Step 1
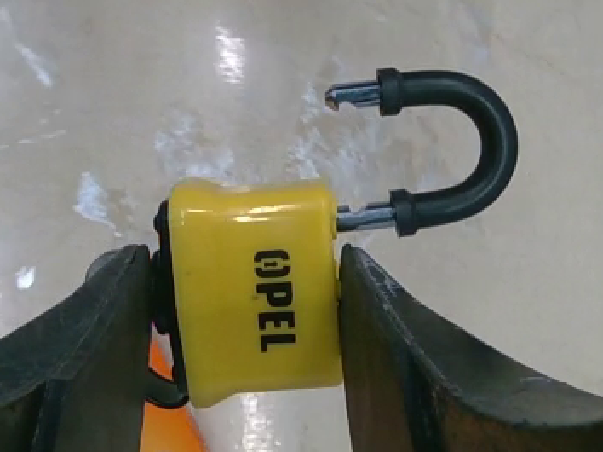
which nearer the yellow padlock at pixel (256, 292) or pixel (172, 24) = The yellow padlock at pixel (256, 292).
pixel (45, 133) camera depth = 310 mm.
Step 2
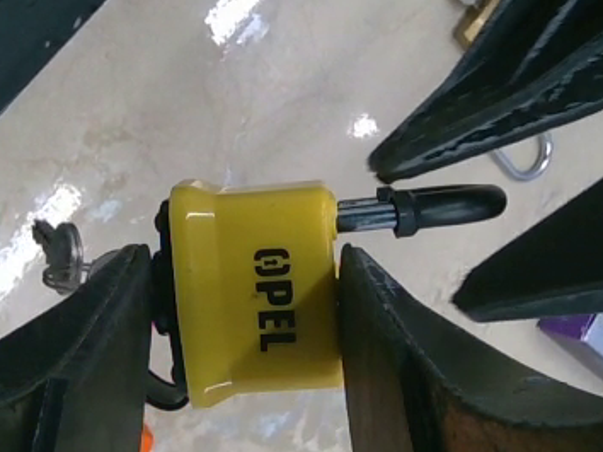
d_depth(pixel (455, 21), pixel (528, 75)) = 303 mm.
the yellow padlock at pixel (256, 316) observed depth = 140 mm.
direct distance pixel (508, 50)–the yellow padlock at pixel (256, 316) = 83 mm.
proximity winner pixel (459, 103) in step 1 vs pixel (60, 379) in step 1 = Pixel (60, 379) in step 1.
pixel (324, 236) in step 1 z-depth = 140 mm.
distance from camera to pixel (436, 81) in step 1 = 147 mm.
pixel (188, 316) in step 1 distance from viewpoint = 140 mm.
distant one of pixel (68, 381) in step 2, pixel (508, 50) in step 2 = Pixel (508, 50) in step 2.
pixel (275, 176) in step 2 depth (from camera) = 396 mm.
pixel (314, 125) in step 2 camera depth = 404 mm.
